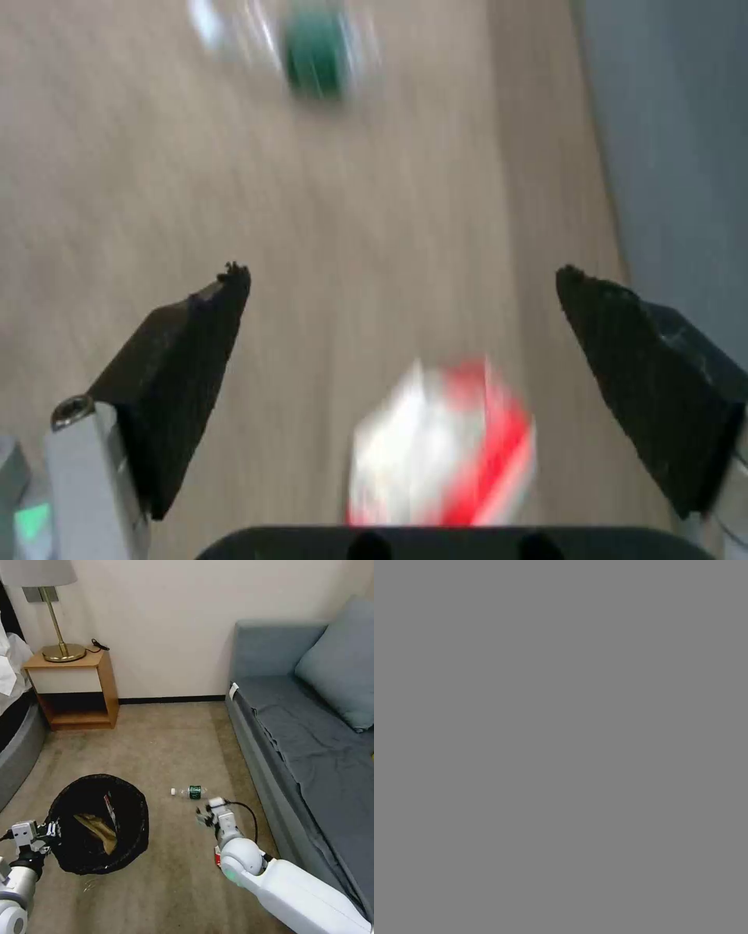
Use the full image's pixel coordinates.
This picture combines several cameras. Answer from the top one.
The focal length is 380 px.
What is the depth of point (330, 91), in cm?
38.5
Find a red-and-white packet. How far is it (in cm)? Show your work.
Location: (445, 453)
Edge pixels: (352, 442), (534, 442)
Span in the image = 534 − 352 = 182 px
Real span ≈ 14.0 cm
Distance from the camera = focal length × real span / span in the image = 380 × 14.0 / 182 = 29.2 cm
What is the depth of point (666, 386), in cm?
8.2
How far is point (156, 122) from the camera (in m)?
0.348
